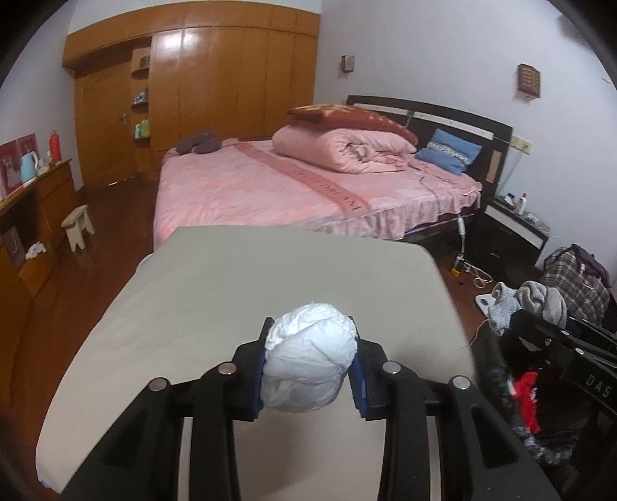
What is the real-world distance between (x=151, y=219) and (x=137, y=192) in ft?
3.06

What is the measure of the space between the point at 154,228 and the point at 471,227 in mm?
1730

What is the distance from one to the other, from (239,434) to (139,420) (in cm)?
18.1

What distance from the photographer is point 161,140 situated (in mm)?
2218

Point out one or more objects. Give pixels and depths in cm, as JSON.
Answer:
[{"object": "beige table", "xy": [231, 278], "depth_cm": 36.0}]

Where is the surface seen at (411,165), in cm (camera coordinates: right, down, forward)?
(73.0, -69.0, 146.7)

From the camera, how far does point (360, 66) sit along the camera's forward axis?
1.98m

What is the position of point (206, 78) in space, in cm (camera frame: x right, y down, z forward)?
(-125.5, -226.1, 202.7)

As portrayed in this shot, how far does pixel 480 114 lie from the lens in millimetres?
1188

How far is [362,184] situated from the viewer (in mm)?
991

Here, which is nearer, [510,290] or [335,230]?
[510,290]

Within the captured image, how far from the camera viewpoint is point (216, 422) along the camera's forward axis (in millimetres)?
49

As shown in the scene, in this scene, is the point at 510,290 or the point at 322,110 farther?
the point at 322,110

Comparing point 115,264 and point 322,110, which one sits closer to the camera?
point 322,110

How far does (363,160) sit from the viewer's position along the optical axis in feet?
3.65

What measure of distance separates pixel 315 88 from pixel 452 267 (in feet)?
10.07

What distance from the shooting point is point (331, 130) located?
3.238 ft

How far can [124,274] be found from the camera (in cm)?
111.5
